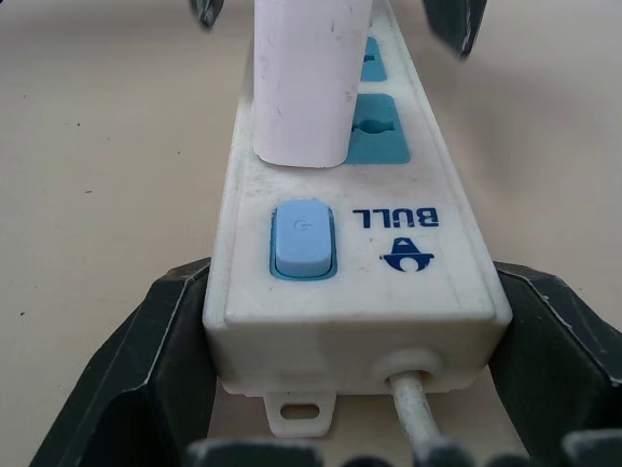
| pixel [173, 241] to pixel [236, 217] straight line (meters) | 0.052 |
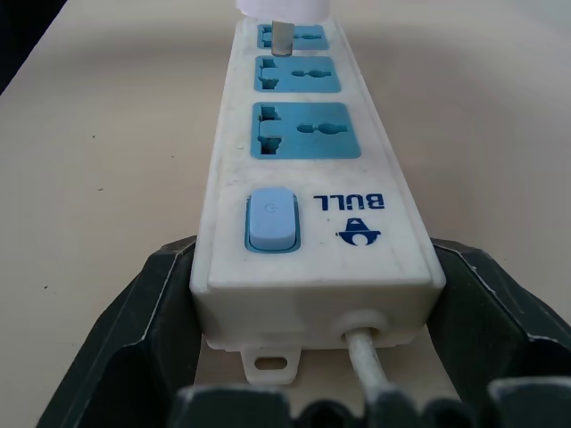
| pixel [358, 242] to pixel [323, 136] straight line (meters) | 0.041 |
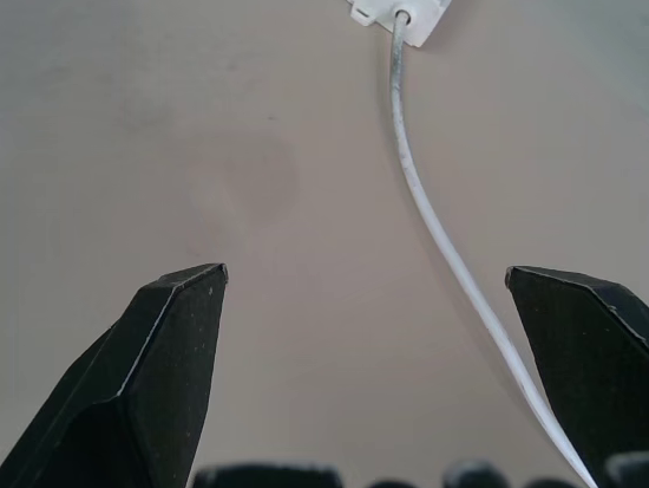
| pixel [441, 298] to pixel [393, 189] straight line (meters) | 0.065 |
